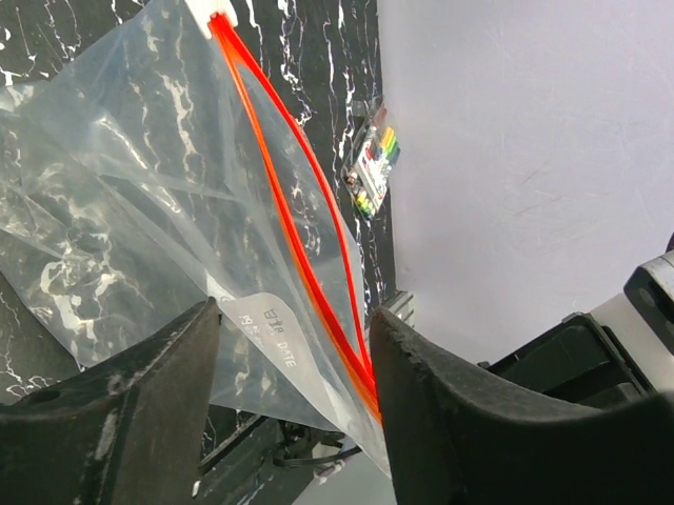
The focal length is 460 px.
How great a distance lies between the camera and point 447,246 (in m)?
0.745

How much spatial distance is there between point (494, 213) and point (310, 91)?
0.342 meters

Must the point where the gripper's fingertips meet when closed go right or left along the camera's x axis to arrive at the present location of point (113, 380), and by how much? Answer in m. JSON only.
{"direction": "left", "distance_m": 0.027}

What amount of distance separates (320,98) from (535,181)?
328mm

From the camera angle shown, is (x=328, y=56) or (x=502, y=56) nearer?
(x=328, y=56)

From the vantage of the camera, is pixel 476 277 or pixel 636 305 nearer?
pixel 636 305

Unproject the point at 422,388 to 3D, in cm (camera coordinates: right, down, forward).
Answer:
(1.6, 2.5, 8.6)

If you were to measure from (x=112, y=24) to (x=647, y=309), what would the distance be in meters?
0.364

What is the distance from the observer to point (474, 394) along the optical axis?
7.9cm

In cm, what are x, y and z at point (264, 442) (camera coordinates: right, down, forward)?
(-7.8, 20.4, 47.9)

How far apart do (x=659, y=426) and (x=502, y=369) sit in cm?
25.4

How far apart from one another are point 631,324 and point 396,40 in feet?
1.881

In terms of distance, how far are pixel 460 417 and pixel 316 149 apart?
19.19 inches

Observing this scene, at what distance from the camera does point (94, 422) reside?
6.1 cm

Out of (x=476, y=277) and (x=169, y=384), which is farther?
(x=476, y=277)

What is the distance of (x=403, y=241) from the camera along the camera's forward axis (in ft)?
2.553

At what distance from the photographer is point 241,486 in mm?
447

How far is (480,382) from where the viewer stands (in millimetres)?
87

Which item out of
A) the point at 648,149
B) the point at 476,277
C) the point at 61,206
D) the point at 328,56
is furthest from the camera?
the point at 476,277

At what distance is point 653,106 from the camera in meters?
0.571

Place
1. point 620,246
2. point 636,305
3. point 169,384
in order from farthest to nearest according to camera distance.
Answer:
1. point 620,246
2. point 636,305
3. point 169,384

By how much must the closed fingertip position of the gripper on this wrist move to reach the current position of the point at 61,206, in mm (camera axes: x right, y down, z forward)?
(-161, -50, 127)

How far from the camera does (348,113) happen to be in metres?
0.592

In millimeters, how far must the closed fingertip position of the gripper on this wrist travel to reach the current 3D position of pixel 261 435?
374

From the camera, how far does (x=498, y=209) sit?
2.265 feet

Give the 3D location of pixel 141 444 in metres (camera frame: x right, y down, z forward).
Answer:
(-0.035, 0.035, 0.078)

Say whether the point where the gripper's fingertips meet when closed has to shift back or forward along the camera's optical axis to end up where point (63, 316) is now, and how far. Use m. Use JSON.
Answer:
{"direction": "forward", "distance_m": 0.131}
